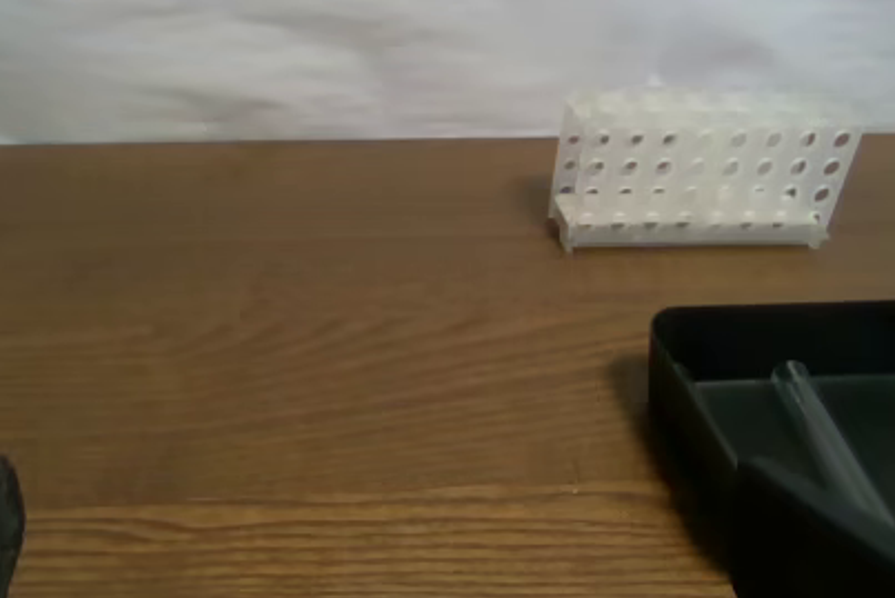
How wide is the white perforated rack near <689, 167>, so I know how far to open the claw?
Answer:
0.099 m
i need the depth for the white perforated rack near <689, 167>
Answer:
0.458 m
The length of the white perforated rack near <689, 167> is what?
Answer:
0.187 m
